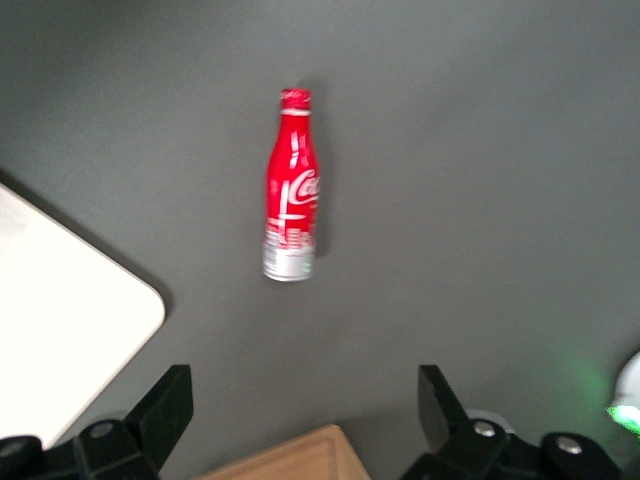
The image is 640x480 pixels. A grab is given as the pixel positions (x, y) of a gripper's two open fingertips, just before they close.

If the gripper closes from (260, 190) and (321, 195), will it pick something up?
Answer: Yes

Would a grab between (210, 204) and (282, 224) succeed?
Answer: No

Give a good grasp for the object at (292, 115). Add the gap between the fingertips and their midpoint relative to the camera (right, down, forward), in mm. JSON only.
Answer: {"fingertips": [[256, 184], [327, 188]], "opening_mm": 71, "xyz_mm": [-32, -54, 386]}

